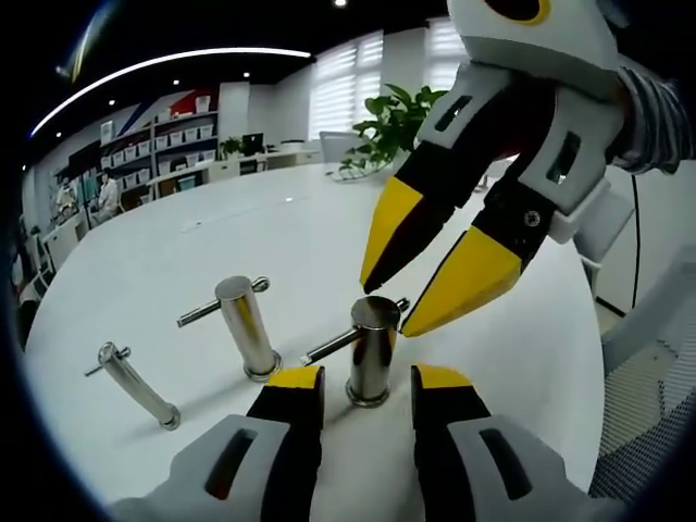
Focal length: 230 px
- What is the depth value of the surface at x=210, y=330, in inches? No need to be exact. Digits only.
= 6
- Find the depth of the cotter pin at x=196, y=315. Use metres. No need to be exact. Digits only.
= 0.08
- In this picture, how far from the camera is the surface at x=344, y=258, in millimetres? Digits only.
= 259
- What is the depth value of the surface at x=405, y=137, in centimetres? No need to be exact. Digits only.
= 64
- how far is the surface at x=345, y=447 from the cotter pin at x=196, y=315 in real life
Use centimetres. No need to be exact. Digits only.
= 10
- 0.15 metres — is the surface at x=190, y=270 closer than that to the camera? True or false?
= false
